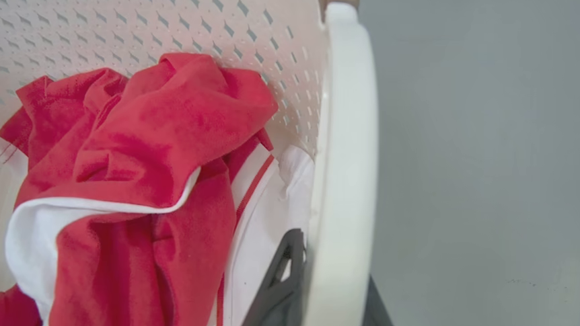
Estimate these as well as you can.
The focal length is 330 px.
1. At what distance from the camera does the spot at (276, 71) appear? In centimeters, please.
16.9 cm
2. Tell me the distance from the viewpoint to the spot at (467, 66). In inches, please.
10.0 in
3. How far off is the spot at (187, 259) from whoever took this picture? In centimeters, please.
14.5 cm
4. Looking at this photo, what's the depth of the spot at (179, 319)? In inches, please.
5.7 in
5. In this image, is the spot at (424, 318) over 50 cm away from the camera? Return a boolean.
false
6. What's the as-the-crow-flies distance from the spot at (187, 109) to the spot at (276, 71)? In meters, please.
0.048 m
